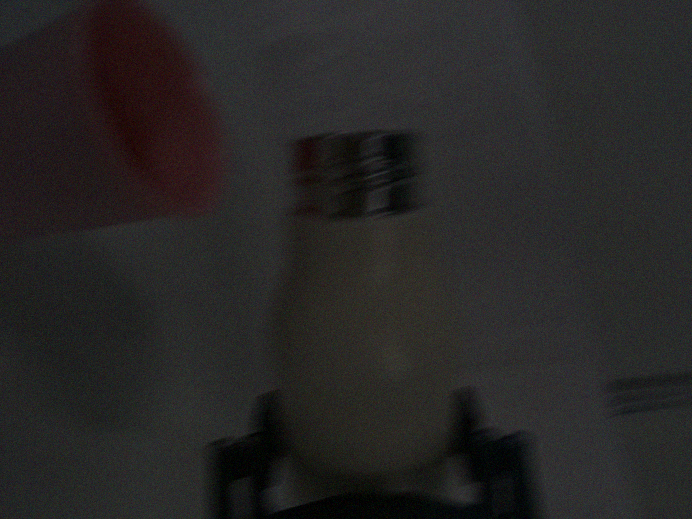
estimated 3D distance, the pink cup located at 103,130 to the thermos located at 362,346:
8.9 centimeters.
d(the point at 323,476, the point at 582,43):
77.1 centimeters.
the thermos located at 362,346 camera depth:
12.2 centimeters.
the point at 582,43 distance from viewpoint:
66.6 centimeters.
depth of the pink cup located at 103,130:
10.7 centimeters.
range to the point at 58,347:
16.3 centimeters.
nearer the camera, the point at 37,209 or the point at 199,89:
The point at 37,209.
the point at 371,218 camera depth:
11.8 centimeters.
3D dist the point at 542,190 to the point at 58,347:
47.0 centimeters.
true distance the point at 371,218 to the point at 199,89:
8.8 centimeters.
